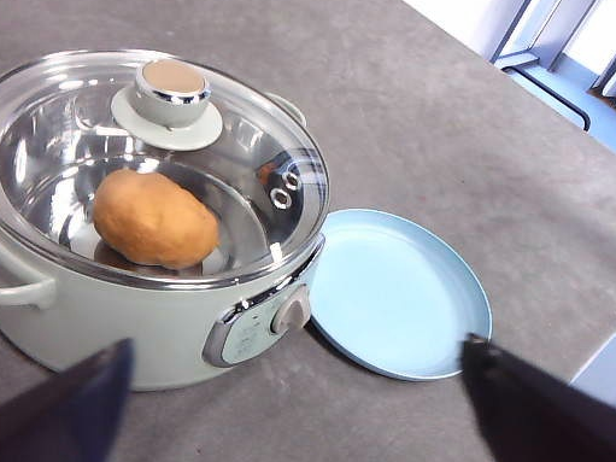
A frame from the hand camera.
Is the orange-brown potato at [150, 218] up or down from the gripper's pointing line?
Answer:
down
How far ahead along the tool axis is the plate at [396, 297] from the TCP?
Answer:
364 mm
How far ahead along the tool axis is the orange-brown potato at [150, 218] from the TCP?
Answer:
243 mm
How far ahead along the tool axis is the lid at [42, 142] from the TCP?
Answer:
280 mm
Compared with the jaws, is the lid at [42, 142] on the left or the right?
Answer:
left
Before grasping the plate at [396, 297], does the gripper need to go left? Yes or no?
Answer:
no
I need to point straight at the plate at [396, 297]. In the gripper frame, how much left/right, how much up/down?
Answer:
right 94 mm, then down 164 mm
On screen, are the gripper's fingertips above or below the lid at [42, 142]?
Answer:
below
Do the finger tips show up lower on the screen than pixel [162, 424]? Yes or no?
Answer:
no
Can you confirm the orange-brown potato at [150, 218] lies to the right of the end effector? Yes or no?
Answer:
no
